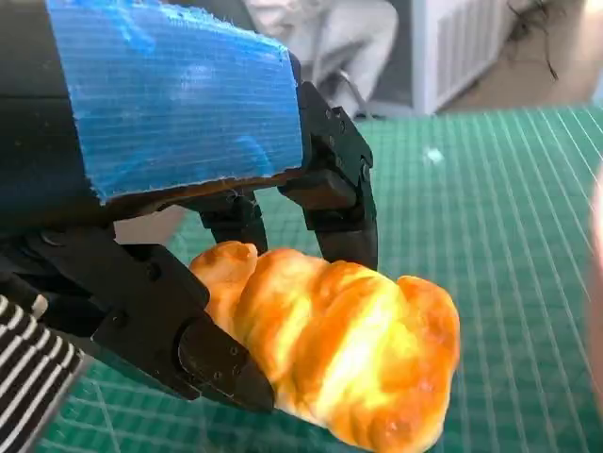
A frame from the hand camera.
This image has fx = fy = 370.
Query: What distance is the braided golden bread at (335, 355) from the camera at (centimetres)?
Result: 9.0cm.
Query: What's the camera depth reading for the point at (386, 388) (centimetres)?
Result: 9.0cm.
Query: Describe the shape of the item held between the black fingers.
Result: It is a plump, elongated form with rounded, twisted ridges.
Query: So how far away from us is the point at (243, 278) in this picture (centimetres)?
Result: 11.4cm.
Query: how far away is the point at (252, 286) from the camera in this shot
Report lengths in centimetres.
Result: 10.8cm.
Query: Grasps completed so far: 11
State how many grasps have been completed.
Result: 11 grasps
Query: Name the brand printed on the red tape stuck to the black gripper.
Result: The tape on the gripper is blue, not red, and no brand is visible on it.
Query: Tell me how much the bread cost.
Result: I can't tell what the bread cost from the photo.
